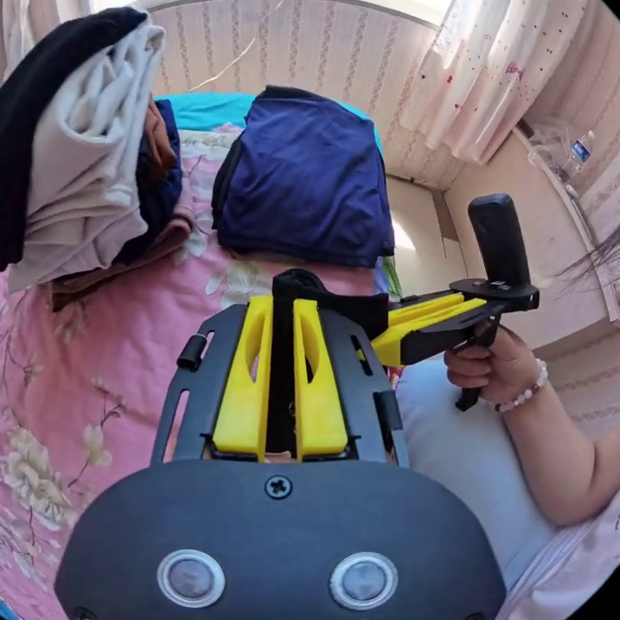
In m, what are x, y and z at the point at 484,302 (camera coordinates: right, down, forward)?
(0.136, -0.004, 0.162)

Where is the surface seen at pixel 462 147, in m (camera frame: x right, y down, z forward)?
(0.815, -0.824, 0.957)

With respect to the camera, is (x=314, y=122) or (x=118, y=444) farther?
(x=314, y=122)

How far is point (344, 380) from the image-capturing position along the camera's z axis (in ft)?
0.268

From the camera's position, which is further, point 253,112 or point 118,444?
point 253,112

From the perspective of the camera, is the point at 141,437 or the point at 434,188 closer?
the point at 141,437

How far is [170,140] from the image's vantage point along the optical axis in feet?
0.996

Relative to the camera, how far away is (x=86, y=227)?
0.187 m

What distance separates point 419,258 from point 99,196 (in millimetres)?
1348

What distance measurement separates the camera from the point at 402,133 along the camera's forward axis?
1135 mm

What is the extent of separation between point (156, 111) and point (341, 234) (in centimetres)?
33.5

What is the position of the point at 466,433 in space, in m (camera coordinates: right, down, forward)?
(0.198, 0.155, 0.249)

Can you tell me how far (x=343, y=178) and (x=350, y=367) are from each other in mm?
349

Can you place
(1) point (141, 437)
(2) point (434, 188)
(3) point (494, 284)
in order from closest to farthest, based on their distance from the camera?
(3) point (494, 284) → (1) point (141, 437) → (2) point (434, 188)

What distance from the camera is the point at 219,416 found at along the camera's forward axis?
6.7 cm

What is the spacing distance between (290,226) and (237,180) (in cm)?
10.9

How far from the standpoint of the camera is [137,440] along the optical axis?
225 mm

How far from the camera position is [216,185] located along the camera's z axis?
33.5cm

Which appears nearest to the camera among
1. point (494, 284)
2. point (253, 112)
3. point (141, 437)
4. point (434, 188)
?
point (494, 284)

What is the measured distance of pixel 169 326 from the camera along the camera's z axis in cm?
28.7

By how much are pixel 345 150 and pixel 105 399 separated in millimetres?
533

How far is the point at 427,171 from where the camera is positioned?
1.335 m

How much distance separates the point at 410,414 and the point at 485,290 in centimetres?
20.5
